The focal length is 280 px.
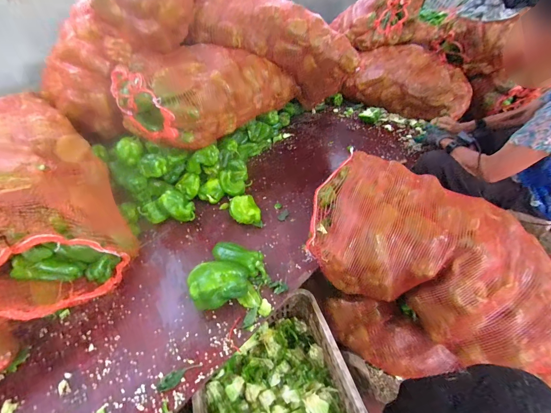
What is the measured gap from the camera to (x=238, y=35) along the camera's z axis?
3.642 ft

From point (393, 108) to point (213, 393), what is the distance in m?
1.525

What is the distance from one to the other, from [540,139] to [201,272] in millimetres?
997

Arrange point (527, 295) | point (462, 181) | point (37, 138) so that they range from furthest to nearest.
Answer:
point (462, 181) → point (37, 138) → point (527, 295)

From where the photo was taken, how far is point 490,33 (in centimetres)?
130.7

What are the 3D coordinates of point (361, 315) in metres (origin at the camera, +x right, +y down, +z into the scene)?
(0.259, 0.328, 0.839)

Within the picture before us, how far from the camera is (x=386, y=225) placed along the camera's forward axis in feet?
2.439

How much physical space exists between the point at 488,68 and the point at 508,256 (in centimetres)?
109.1

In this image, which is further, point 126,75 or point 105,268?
point 126,75

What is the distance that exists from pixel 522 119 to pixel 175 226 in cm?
132.6

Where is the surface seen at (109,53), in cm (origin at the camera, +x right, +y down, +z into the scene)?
(-54.7, -50.3, 92.2)

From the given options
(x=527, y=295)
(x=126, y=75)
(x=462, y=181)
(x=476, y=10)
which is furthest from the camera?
(x=476, y=10)

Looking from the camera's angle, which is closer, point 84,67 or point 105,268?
point 105,268

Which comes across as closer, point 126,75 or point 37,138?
point 37,138

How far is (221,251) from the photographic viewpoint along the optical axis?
0.781m

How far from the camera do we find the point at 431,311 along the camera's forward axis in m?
0.704

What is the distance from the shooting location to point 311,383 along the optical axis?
2.332 ft

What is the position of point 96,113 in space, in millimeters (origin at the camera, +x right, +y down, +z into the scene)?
(-648, -336, 1014)

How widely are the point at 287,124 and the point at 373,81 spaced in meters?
0.523

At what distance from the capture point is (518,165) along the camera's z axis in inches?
36.16

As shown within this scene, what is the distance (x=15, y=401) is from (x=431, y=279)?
3.139ft

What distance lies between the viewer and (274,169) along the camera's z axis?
1.196 metres

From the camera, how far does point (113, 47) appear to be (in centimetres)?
91.3
